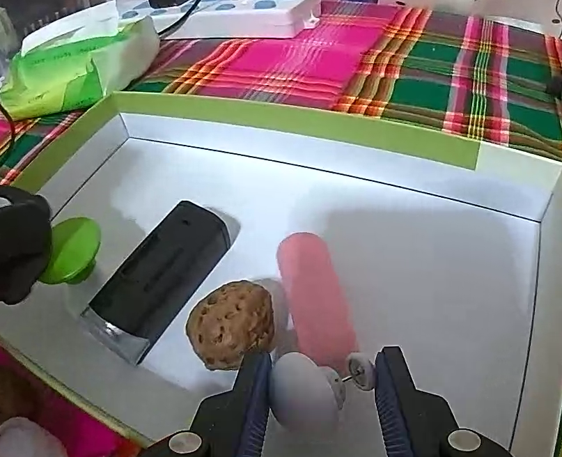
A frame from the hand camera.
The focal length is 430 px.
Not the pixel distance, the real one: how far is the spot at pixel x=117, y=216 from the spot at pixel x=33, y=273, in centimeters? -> 7.3 centimeters
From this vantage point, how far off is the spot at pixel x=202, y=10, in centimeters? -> 36.0 centimeters
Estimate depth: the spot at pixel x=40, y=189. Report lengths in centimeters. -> 20.3 centimeters
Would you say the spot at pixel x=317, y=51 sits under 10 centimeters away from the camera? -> no
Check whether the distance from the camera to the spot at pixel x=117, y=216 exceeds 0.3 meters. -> no
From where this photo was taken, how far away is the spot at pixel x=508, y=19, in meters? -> 0.336 meters
